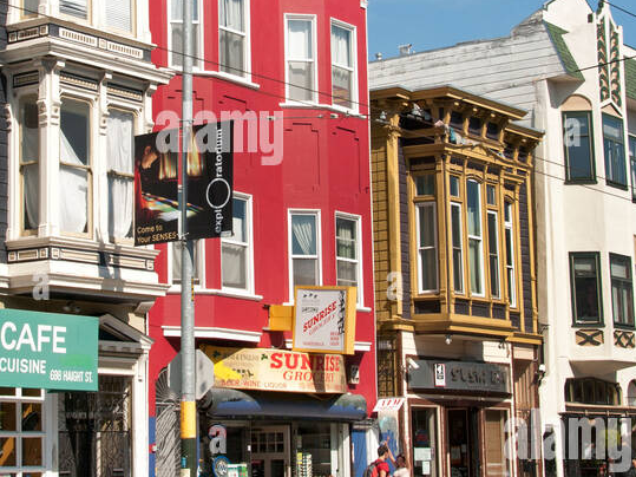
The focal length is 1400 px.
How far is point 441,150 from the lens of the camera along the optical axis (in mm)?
34872

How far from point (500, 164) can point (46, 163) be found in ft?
57.0

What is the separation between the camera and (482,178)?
36608mm

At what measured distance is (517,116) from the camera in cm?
3778

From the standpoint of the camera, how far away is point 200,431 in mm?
28243

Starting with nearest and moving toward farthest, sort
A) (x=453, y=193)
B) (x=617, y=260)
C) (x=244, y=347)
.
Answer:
(x=244, y=347) → (x=453, y=193) → (x=617, y=260)

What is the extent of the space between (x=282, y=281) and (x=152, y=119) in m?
4.96

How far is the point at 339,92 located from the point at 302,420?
24.7ft

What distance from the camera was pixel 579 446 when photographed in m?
40.5

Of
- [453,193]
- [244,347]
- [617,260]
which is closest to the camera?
[244,347]

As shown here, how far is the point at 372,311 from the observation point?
106 feet

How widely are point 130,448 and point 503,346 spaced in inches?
574

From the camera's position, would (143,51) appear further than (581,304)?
No

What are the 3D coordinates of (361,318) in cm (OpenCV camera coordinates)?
(98, 180, 3195)

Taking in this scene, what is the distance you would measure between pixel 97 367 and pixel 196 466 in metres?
3.35

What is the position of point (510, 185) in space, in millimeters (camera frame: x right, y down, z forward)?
(5193, -1432, 38310)

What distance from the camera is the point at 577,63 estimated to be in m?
41.6

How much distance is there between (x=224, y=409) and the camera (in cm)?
2760

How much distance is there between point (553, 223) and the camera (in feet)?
132

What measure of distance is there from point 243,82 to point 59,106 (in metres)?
6.74

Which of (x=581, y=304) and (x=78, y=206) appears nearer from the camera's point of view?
(x=78, y=206)

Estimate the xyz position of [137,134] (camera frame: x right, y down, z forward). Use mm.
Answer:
(-3250, -1880, 24986)

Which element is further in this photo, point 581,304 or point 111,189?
point 581,304
